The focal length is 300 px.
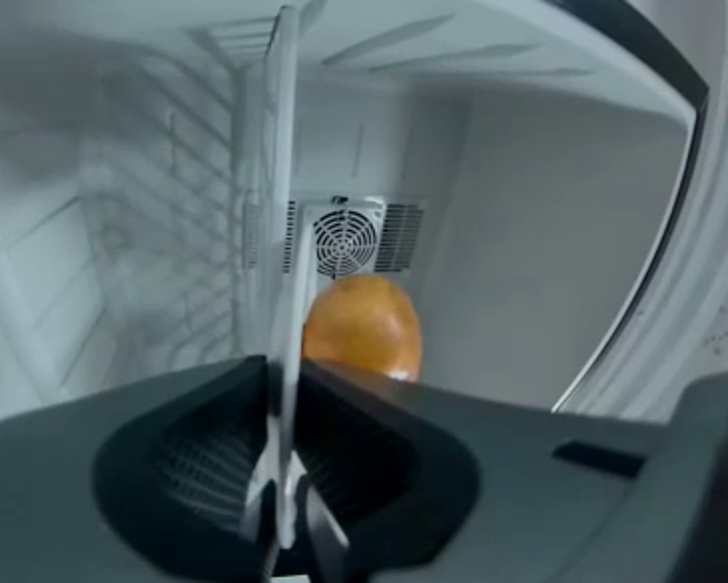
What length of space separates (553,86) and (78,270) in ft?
1.245

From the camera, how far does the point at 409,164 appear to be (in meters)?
0.300

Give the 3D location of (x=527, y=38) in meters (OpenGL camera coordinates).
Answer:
(0.064, 0.082, -0.080)

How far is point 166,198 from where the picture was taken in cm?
23.5

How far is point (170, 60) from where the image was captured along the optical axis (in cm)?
15.8

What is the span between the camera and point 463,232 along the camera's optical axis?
1.110 feet

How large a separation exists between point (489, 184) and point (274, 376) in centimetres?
27.7

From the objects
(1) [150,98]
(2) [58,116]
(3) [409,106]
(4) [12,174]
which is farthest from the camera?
(3) [409,106]

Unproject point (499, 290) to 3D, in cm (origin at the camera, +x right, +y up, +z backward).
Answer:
(13.3, -0.3, -30.3)

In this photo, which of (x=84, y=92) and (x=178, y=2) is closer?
(x=178, y=2)

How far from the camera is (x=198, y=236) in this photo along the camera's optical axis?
27.1cm

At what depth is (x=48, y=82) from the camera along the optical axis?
96 millimetres

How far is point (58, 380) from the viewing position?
0.165 m

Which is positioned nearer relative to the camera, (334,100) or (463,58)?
(463,58)

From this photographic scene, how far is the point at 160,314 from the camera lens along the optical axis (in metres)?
0.310

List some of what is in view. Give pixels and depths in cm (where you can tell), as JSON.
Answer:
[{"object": "small round fan", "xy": [350, 234], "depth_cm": 32.4}, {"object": "wire shelf", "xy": [282, 160]}]

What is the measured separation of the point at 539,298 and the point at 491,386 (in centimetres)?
10.8

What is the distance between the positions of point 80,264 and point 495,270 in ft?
1.276
